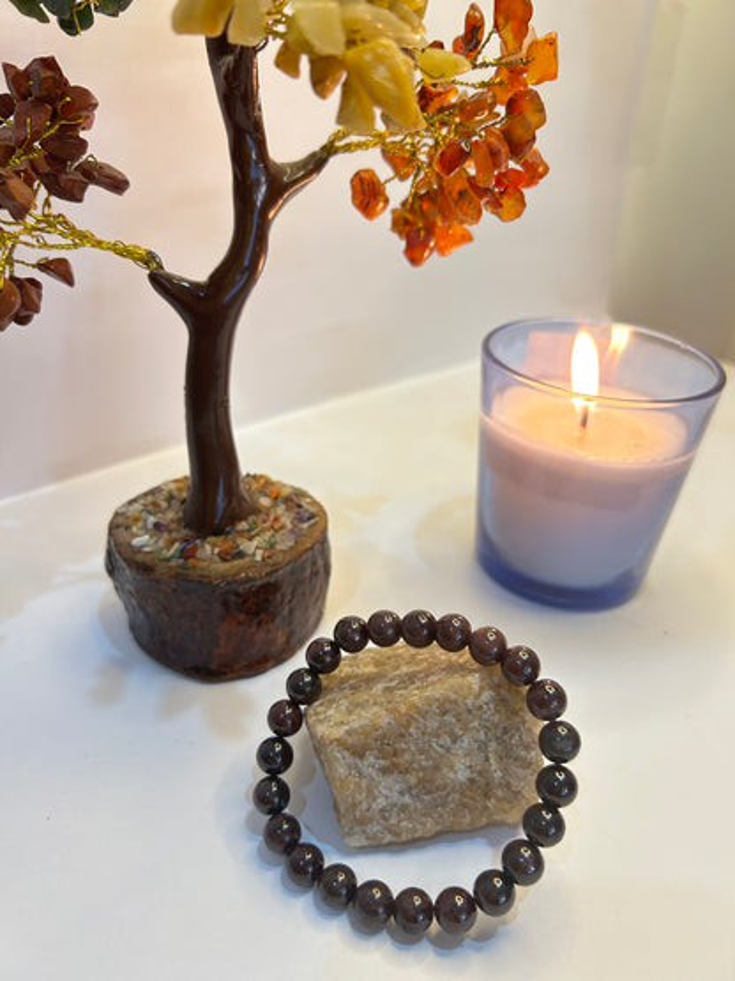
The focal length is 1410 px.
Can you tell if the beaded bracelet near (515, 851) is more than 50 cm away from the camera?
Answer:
no
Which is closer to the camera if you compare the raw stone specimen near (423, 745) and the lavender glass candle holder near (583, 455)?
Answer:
raw stone specimen
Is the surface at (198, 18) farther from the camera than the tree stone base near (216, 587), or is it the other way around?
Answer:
tree stone base near (216, 587)
